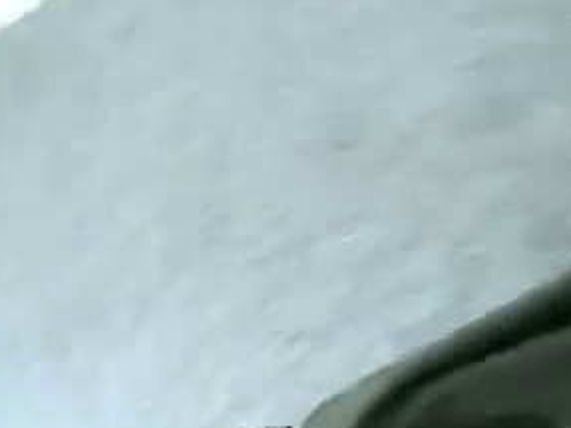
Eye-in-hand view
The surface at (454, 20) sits 15.5 inches from the camera.
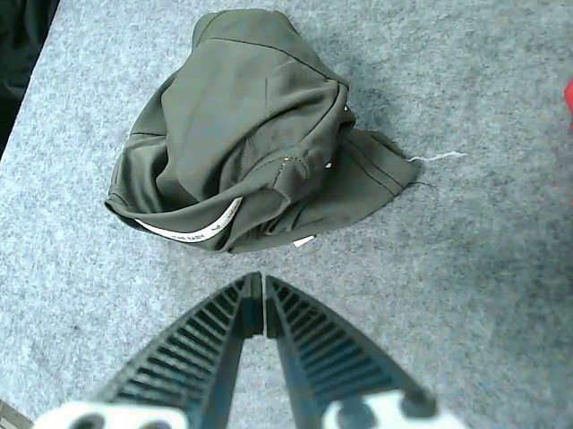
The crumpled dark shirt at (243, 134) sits 7.6 inches from the camera.
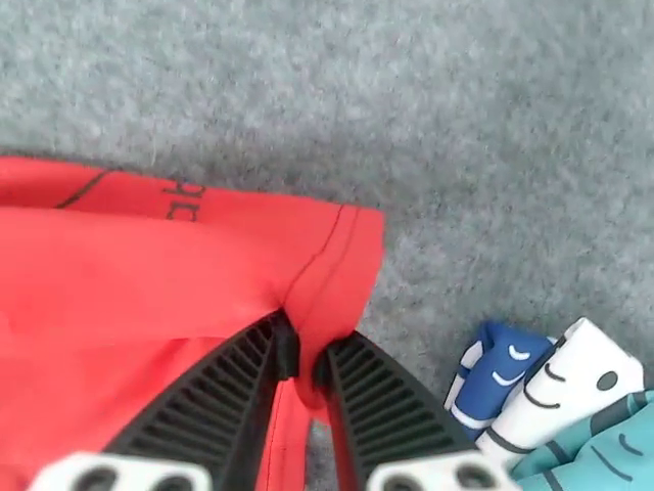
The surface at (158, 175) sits 8.1 inches from the camera.
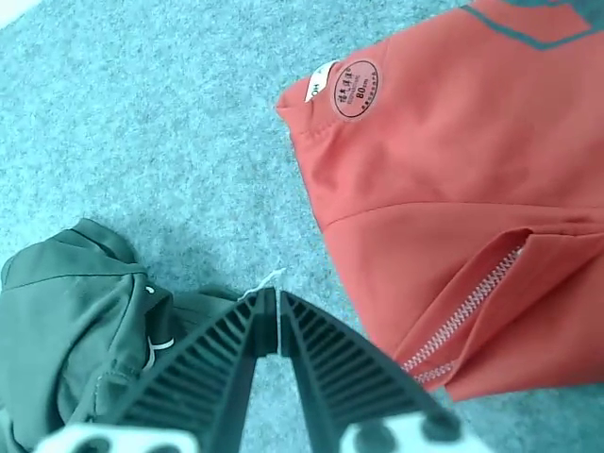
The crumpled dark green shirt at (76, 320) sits 8.0 inches from the camera.
